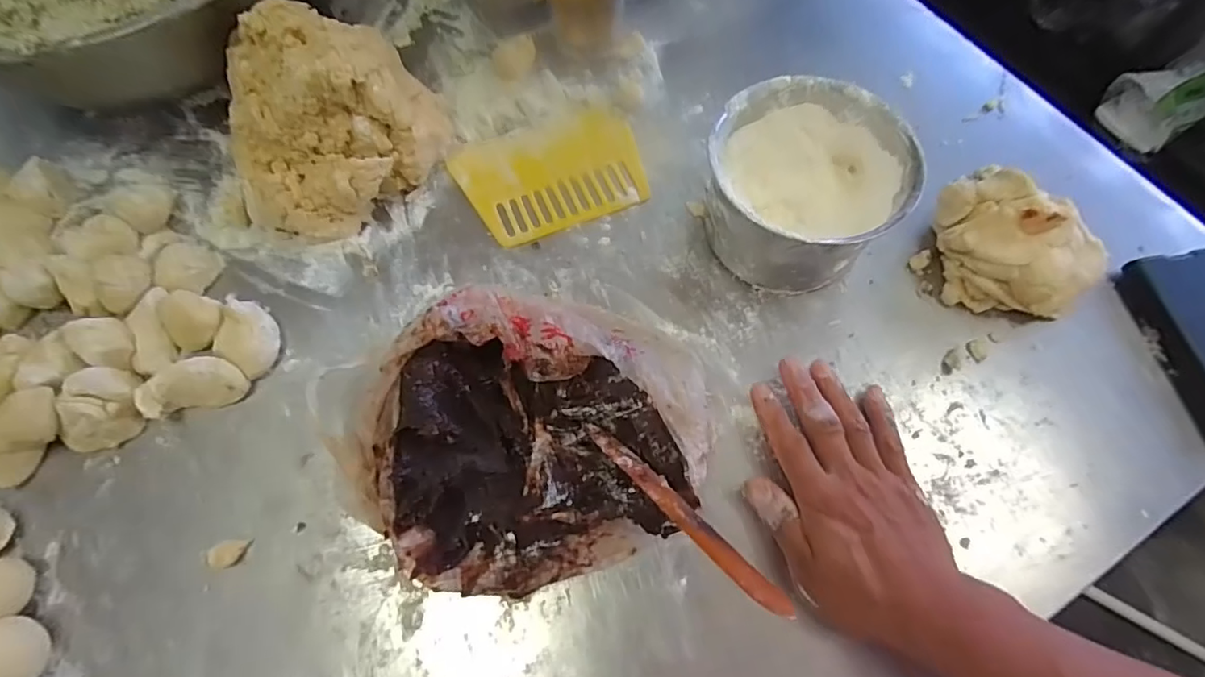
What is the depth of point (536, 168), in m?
0.509
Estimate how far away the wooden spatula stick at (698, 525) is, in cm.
33.1
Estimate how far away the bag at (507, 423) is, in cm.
38.1
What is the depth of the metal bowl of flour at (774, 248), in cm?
44.8
